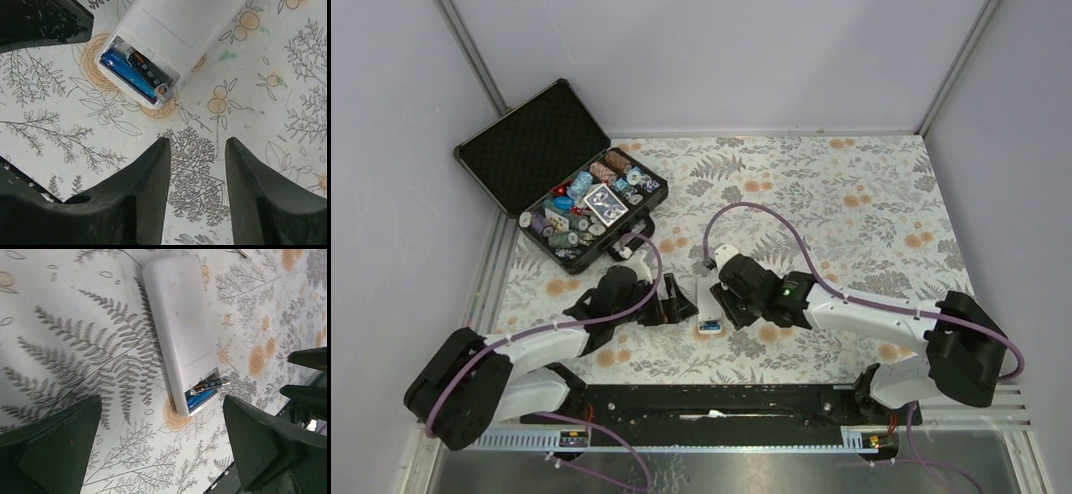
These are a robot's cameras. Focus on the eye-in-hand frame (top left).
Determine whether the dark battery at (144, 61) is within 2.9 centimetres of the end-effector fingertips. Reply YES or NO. NO
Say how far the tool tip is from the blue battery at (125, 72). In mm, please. Roughly 78 millimetres
